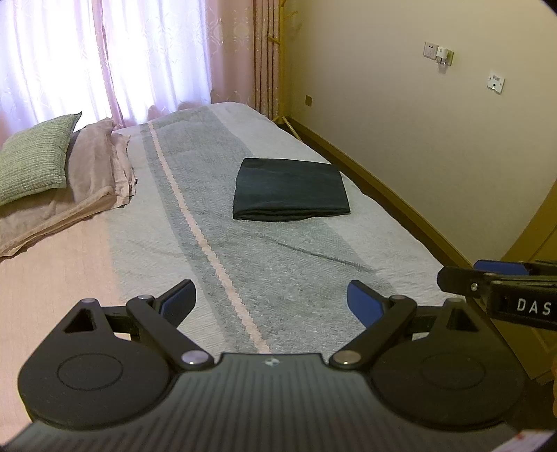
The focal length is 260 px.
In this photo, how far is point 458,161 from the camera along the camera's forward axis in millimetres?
1117

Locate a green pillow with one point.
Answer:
(33,162)

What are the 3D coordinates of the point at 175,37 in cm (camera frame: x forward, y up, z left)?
(135.1, 128.3, 67.2)

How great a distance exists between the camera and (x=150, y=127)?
1236 mm

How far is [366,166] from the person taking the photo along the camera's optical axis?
1.805 meters

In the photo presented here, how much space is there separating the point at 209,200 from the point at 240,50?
1500mm

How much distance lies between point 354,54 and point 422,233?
1308mm

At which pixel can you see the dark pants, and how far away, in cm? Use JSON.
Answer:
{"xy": [291, 190], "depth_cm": 82.7}

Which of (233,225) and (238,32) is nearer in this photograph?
(233,225)

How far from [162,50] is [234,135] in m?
1.033

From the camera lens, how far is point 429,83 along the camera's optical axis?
1.072 metres

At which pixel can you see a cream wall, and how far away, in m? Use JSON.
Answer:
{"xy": [435, 139], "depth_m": 1.203}

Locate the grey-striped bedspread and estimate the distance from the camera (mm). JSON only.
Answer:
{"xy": [265, 264], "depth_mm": 665}

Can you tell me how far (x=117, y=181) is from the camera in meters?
0.847

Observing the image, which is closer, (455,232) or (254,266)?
(254,266)

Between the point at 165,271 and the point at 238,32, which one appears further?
the point at 238,32

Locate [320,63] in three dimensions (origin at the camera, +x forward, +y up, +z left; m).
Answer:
(1.740, 1.261, -0.378)

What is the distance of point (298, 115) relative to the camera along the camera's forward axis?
2.281 metres

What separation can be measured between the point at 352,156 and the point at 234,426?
2036 mm

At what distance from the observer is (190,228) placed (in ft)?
2.469

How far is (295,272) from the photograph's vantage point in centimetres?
64.8
